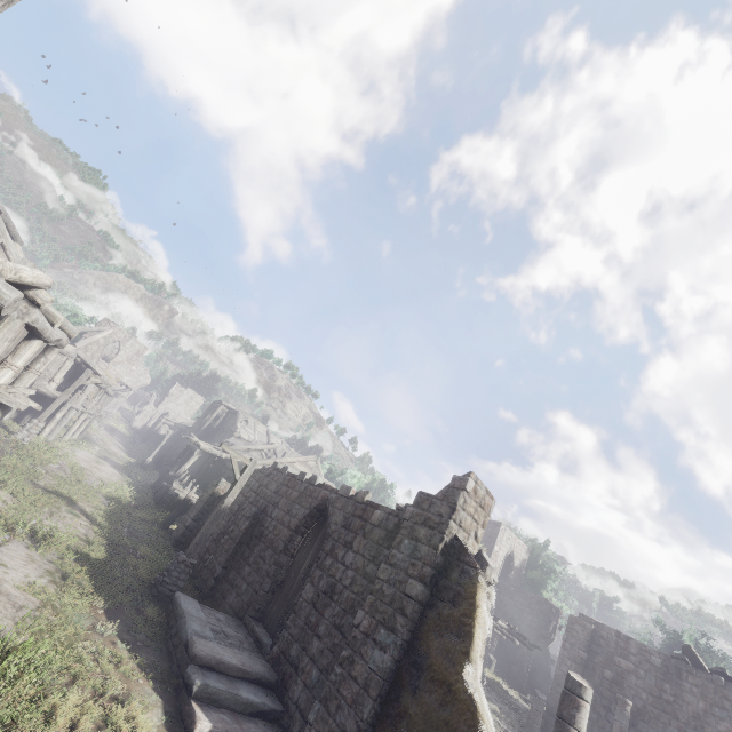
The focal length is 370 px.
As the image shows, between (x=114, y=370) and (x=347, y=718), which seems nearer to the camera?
(x=347, y=718)

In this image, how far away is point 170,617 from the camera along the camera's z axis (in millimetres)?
9867

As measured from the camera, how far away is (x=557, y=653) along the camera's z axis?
5378 centimetres

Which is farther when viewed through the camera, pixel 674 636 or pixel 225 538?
pixel 674 636

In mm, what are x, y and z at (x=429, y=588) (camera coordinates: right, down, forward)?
(1348, 4725, 7773)

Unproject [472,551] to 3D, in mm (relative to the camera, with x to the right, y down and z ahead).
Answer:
(2436, 4233, 8336)

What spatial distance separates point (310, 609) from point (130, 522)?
12.1 m

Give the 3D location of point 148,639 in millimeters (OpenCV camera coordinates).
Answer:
(-5251, 6601, 8820)

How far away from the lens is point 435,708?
6312mm

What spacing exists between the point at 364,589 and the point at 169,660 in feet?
15.6

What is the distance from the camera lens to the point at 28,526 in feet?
31.0

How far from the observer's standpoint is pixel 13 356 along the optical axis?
1063 centimetres

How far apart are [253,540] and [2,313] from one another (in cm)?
1034

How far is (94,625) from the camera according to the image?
800cm

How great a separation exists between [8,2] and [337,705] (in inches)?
470

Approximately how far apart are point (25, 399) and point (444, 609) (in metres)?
13.9

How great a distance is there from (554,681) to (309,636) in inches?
773

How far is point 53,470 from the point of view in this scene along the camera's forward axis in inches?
663

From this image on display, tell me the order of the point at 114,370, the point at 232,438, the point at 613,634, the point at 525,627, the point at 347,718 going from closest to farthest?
the point at 347,718, the point at 613,634, the point at 525,627, the point at 232,438, the point at 114,370

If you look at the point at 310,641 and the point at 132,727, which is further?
the point at 310,641

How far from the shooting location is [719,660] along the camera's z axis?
26.9m

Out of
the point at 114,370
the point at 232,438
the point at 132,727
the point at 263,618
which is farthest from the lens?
the point at 114,370

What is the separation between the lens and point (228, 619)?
1095cm
